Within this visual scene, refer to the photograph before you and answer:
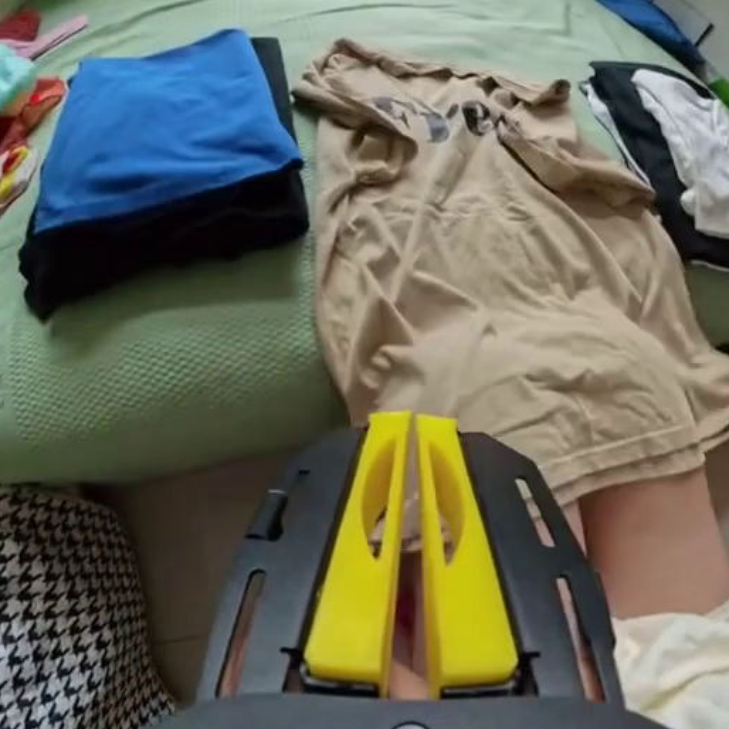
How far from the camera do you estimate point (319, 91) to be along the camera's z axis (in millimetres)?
450

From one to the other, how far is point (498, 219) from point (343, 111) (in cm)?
22.8

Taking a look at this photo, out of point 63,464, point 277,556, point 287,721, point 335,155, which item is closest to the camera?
point 287,721

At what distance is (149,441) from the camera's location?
36.5 cm

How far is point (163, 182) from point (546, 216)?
0.41 metres

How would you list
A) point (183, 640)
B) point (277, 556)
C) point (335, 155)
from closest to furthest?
point (277, 556) → point (335, 155) → point (183, 640)

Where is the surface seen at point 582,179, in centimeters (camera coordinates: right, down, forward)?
(26.9, -25.2, 44.4)

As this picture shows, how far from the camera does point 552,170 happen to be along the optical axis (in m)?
0.45

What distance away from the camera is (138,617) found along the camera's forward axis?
0.55 metres

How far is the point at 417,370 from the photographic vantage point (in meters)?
0.35

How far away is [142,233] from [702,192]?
26.42 inches

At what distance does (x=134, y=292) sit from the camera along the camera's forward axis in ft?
1.21

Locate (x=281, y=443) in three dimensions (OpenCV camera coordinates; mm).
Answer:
(-89, 81, 413)

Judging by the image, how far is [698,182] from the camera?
40.1 cm

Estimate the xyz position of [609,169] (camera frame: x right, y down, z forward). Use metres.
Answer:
(0.315, -0.280, 0.447)

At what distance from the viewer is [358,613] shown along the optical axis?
0.208 feet

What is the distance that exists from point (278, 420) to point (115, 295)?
21.2 cm

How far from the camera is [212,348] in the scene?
0.36 metres

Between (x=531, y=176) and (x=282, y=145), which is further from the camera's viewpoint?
(x=531, y=176)

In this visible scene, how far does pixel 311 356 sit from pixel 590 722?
0.36 m

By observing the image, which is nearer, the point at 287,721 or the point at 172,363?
the point at 287,721

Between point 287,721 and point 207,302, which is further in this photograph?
point 207,302

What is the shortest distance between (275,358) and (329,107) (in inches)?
12.71
